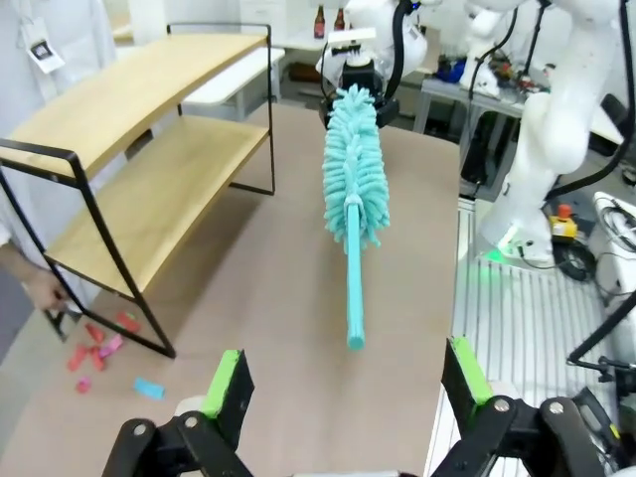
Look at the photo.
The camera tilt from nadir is 43°.
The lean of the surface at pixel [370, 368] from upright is 90°.
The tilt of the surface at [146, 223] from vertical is 89°.
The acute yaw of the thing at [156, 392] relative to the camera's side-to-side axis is 13°.
